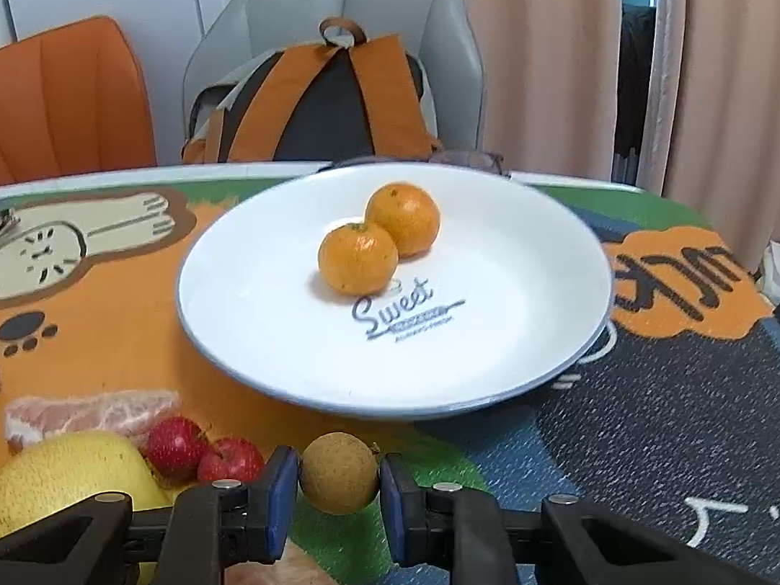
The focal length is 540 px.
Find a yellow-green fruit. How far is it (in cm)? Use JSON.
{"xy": [339, 467], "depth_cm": 13.0}
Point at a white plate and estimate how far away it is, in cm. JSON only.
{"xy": [511, 291], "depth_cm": 26.8}
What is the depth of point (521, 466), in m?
0.197
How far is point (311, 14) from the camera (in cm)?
73.7
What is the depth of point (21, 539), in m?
0.071
